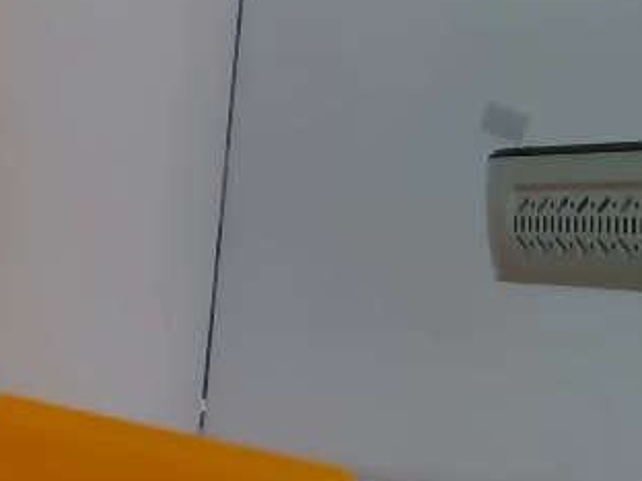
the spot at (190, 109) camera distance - 83.6 centimetres
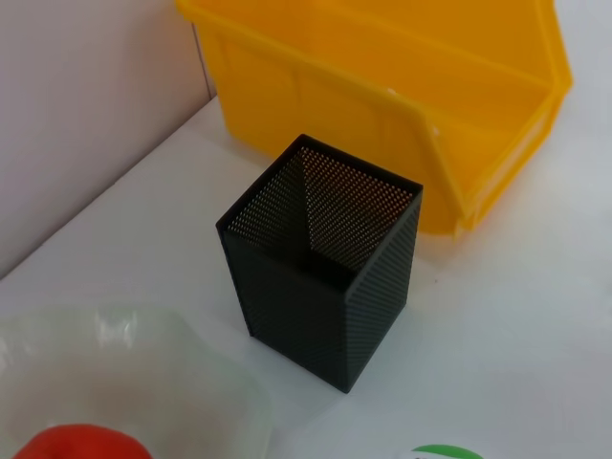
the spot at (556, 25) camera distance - 36.1 centimetres
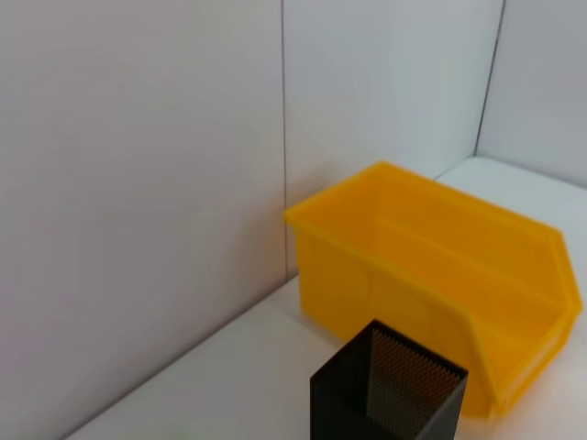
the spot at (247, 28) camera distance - 43.2 centimetres
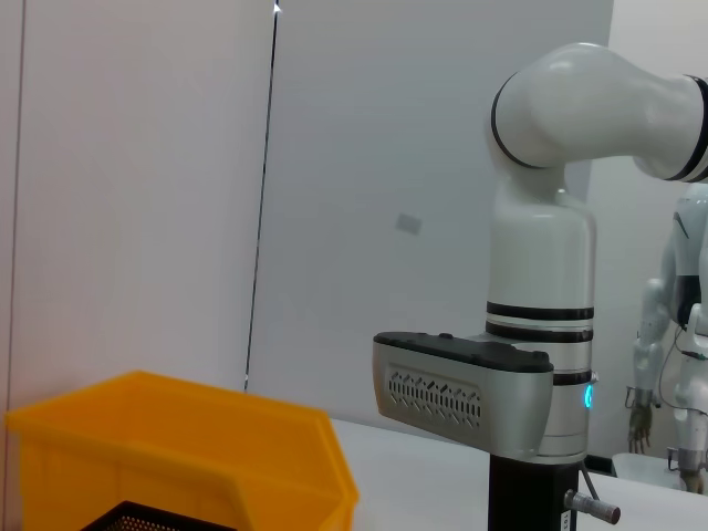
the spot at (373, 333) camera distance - 84.8 centimetres
